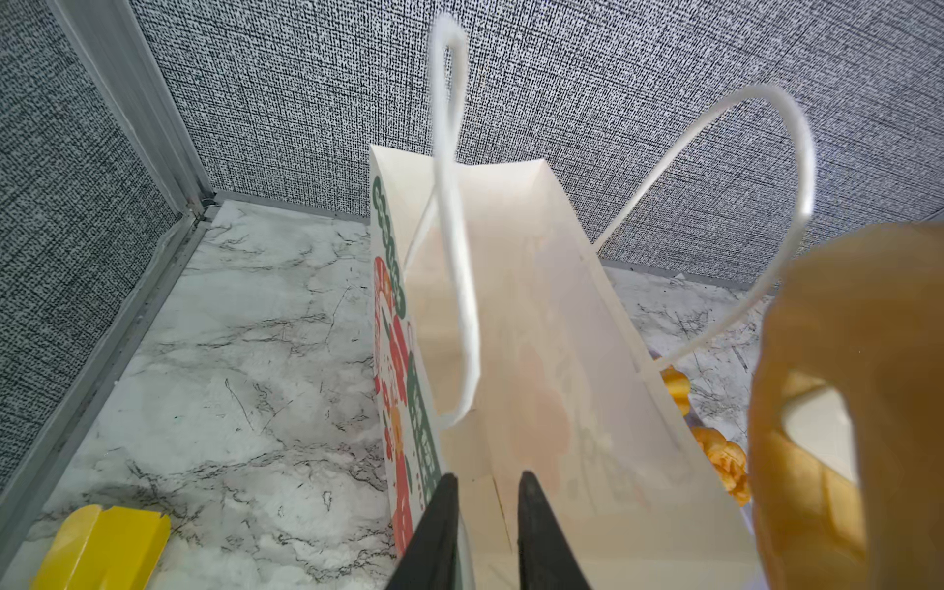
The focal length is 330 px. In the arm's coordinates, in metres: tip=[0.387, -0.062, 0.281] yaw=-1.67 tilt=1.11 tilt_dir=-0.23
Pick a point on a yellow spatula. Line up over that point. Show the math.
Yellow spatula: at (109, 544)
Where the gripper would land: (406, 540)
Error right in the picture: about -0.218 m
Error up in the picture: about -0.002 m
Picture right, in the arm's axes = (cos(yaw), sin(yaw)) = (cos(-1.67), sin(-1.67)) = (-0.099, -0.995)
Picture up, in the arm's axes = (-sin(yaw), cos(yaw)) = (0.995, -0.099)
Move = error right * picture right + error up * picture up = -0.218 * (-0.099, -0.995) + (-0.002) * (0.995, -0.099) = (0.020, 0.217) m
New position = tip + move = (0.387, -0.062) + (0.020, 0.217) = (0.407, 0.155) m
Length of the move = sqrt(0.020^2 + 0.217^2) = 0.218 m
Lined up to begin with (within 0.02 m)? 0.218 >= 0.02, so no
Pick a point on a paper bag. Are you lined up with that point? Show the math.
Paper bag: at (575, 414)
Where the gripper would land: (406, 540)
Error right in the picture: about 0.078 m
Error up in the picture: about 0.051 m
Picture right, in the arm's axes = (cos(yaw), sin(yaw)) = (cos(-1.67), sin(-1.67)) = (-0.099, -0.995)
Picture up, in the arm's axes = (-sin(yaw), cos(yaw)) = (0.995, -0.099)
Move = error right * picture right + error up * picture up = 0.078 * (-0.099, -0.995) + 0.051 * (0.995, -0.099) = (0.043, -0.083) m
New position = tip + move = (0.387, -0.062) + (0.043, -0.083) = (0.430, -0.145) m
Length of the move = sqrt(0.043^2 + (-0.083)^2) = 0.093 m
Lined up (within 0.02 m)? 0.093 >= 0.02, so no
